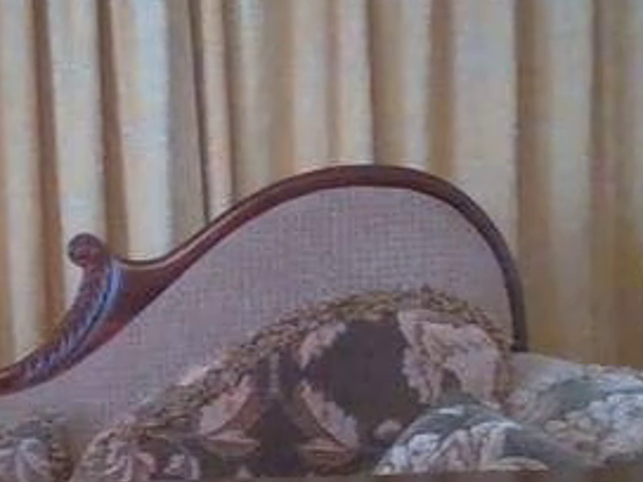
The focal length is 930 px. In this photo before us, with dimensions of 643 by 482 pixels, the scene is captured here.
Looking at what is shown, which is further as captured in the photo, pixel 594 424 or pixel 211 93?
pixel 211 93

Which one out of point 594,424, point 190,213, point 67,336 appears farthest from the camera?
point 190,213

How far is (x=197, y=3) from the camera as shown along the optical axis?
2.221 metres

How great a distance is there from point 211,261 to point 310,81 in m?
0.741

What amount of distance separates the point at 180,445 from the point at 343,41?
47.54 inches

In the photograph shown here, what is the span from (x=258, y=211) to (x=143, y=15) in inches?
27.82

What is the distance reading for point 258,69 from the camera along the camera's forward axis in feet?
7.427

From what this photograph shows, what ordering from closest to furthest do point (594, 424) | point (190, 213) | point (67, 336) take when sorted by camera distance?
point (594, 424) < point (67, 336) < point (190, 213)

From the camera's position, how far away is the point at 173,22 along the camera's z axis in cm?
218.2

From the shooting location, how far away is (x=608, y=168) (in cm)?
238.6

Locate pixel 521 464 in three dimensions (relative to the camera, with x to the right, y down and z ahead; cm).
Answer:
(21.3, 24.3, 103.3)

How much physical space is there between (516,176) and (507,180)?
0.027 meters

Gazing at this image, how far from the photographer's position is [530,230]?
2351 millimetres

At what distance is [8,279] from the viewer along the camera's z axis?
214.9 cm

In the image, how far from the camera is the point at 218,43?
2228mm

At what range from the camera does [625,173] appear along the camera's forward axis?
238.6 cm

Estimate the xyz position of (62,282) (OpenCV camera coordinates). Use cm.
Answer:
(-61.0, 9.6, 213.0)

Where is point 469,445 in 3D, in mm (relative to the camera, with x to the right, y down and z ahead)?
(167, 237, 1093)

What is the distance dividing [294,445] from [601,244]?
1226 millimetres

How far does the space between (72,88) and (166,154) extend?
274 mm

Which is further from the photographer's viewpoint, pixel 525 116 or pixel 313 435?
pixel 525 116

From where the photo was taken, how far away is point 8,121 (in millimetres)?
2144

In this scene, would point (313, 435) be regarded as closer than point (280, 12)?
Yes
